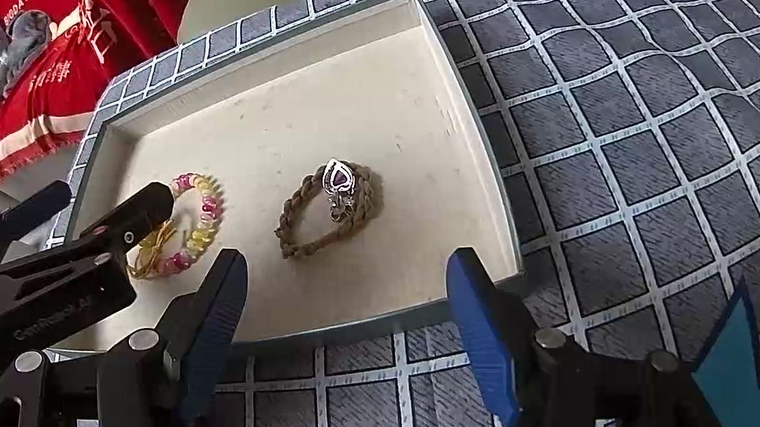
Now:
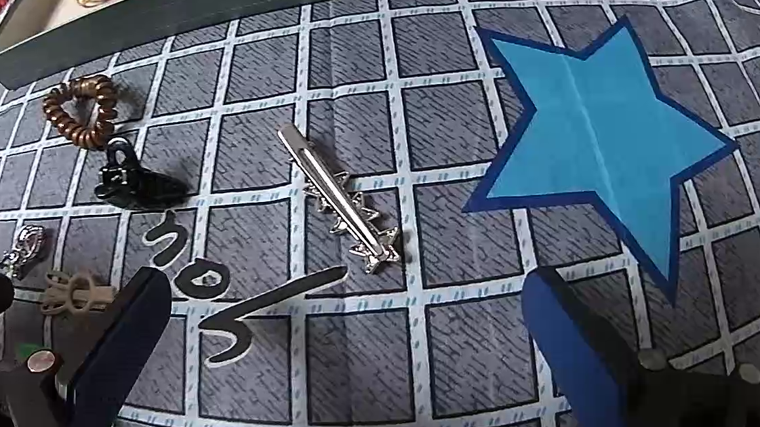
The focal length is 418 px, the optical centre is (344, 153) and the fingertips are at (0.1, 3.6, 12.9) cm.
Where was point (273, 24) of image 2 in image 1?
[365, 362]
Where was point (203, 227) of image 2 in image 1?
out of view
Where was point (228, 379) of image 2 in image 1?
out of view
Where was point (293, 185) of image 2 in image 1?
out of view
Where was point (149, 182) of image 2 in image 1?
out of view
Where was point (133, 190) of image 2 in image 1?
out of view
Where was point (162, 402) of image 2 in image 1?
out of view
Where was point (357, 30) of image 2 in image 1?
[461, 378]
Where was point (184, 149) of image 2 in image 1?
out of view
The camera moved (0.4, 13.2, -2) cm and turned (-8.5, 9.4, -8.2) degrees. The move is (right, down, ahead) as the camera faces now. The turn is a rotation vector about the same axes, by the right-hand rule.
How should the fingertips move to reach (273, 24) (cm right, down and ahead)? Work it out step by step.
Same point in image 1: (365, 362)
Lens distortion: too large to triangulate
Depth by eye ≈ 20.2 cm
Right of the camera ≈ -3.6 cm
Down from the camera ≈ -6.5 cm
Offset = (right, down, depth) − fingertips = (-3.6, -6.5, 20.2) − (0.1, 3.6, 12.9) = (-3.7, -10.1, 7.3) cm
Between the fingers? no
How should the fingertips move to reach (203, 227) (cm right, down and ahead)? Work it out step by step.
Same point in image 1: out of view, so can't triangulate
Depth by eye ≈ 15.3 cm
Right of the camera ≈ -5.5 cm
Down from the camera ≈ 2.9 cm
Offset = (right, down, depth) − fingertips = (-5.5, 2.9, 15.3) − (0.1, 3.6, 12.9) = (-5.6, -0.7, 2.4) cm
Between the fingers? no
